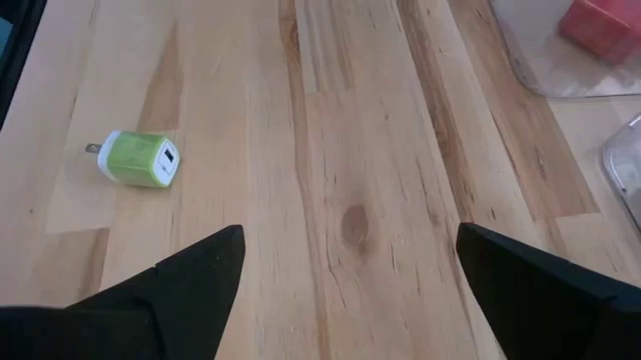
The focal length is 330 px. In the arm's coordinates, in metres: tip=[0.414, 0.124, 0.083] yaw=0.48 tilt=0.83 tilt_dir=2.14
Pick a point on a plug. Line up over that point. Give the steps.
Plug: pixel (138, 158)
Where the gripper would land: (359, 280)
Gap right in the picture ~ -0.129 m
Gap up in the picture ~ 0.066 m
Picture right, in the arm's axes = (cos(yaw), sin(yaw)) = (cos(0.48), sin(0.48)) = (0.887, 0.462)
Picture up, in the arm's axes = (-sin(yaw), cos(yaw)) = (-0.462, 0.887)
Move = gap right * picture right + gap up * picture up = -0.129 * (0.887, 0.462) + 0.066 * (-0.462, 0.887) = (-0.145, -0.001) m
New position = tip + move = (0.414, 0.124) + (-0.145, -0.001) = (0.269, 0.123) m
Length of the move = sqrt((-0.145)**2 + (-0.001)**2) = 0.145 m
Lined up before the move (within 0.02 m)? 0.145 >= 0.02, so no
